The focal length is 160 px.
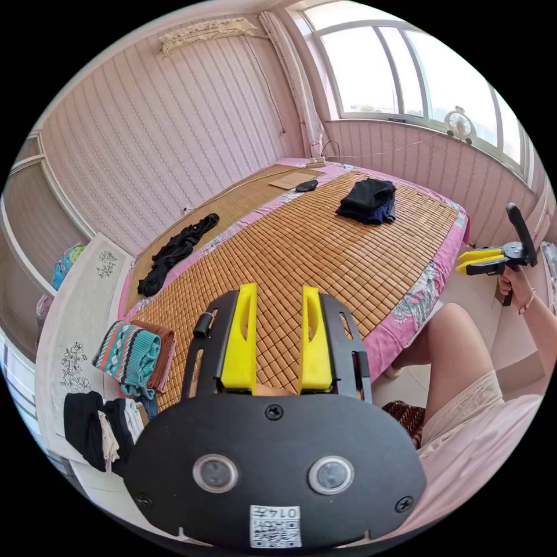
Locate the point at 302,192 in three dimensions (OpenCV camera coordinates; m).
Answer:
(0.173, -0.728, 1.185)

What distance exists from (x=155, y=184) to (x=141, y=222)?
518mm

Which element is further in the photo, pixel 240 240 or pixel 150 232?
pixel 150 232

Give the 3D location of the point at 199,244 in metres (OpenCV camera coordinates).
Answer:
(-0.646, -0.312, 1.185)

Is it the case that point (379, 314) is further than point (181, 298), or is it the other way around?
point (181, 298)

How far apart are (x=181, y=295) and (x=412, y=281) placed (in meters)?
1.229

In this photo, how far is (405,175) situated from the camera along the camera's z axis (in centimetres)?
129.4

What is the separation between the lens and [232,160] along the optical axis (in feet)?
5.694

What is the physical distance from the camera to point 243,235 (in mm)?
1059

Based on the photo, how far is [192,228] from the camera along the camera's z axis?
1.299 meters

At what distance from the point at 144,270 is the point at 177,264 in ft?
2.015

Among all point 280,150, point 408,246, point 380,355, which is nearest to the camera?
point 380,355

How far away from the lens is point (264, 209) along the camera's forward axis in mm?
1191

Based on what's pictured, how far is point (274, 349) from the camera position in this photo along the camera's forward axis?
570mm

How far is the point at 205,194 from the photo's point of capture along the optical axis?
6.067ft

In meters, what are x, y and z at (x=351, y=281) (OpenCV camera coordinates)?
(0.292, -0.009, 0.637)

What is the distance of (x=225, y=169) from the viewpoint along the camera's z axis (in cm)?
177.3

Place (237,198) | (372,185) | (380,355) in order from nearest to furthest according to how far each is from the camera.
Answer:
(380,355)
(372,185)
(237,198)

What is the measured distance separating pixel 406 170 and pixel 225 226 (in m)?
2.043

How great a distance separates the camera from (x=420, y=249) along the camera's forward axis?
60.8 centimetres

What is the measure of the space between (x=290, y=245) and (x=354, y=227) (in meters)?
0.371

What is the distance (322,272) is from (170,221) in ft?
6.973

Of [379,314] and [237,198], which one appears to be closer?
[379,314]
